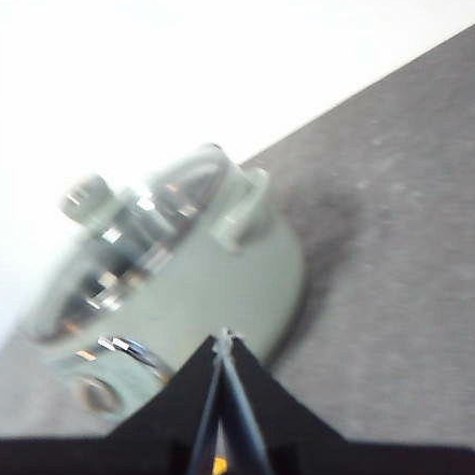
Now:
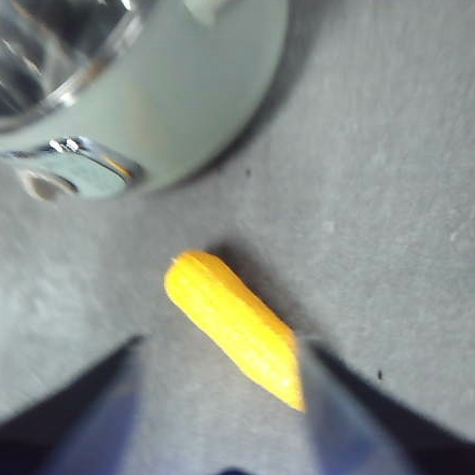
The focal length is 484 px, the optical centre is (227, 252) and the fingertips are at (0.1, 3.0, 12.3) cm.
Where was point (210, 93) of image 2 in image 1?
[234, 310]
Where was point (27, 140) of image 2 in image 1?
[82, 341]
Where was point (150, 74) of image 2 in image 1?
[180, 288]
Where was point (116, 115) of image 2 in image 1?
[154, 319]
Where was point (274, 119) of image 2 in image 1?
[298, 348]
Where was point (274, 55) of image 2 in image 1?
[292, 294]
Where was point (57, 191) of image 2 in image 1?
[105, 401]
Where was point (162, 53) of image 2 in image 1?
[190, 272]
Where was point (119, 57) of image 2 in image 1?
[153, 273]
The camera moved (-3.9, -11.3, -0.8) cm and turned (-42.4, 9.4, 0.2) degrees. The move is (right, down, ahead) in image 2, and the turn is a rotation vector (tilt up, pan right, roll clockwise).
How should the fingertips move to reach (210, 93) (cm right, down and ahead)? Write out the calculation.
Match in image 1: (234, 310)
Lens distortion: small
Without the rotation = (234, 310) rotated by (42.4, -9.4, -0.2) degrees = (142, -97)
Shift in y = -97 - 93 = -190 px
Pixels from centre = -97 - 252 = -349 px
Depth = (focal length * move down - pixels from centre * move ahead) / shift = (484 * (-11.3) - (-349) * (-0.8)) / (-190) = (-5469.2 - 279.2) / (-190) = -5748.4 / (-190) = 30.3 cm
Right of the camera = (x - centre x) * depth / focal length = (210 - 227) * 30.3 / 484 = -1.1 cm
Down from the camera = (y - centre y) * depth / focal length = (93 - 252) * 30.3 / 484 = -10.0 cm
Offset = (right, down, depth) - fingertips = (-1.1, -10.0, 30.3) - (0.1, 3.0, 12.3) = (-1.2, -13.0, 18.0) cm
Between the fingers? no
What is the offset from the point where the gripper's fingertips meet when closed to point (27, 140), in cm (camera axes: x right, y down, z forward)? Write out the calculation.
Match in image 1: (82, 341)
Lens distortion: small
Without the rotation = (82, 341) rotated by (42.4, -9.4, -0.2) degrees = (-47, -58)
Shift in y = -58 - 140 = -198 px
Pixels from centre = -58 - 252 = -310 px
Depth = (focal length * move down - pixels from centre * move ahead) / shift = (484 * (-11.3) - (-310) * (-0.8)) / (-198) = (-5469.2 - 248) / (-198) = -5717.2 / (-198) = 28.9 cm
Right of the camera = (x - centre x) * depth / focal length = (27 - 227) * 28.9 / 484 = -11.9 cm
Down from the camera = (y - centre y) * depth / focal length = (140 - 252) * 28.9 / 484 = -6.7 cm
Offset = (right, down, depth) - fingertips = (-11.9, -6.7, 28.9) - (0.1, 3.0, 12.3) = (-12.0, -9.7, 16.6) cm
Between the fingers? no
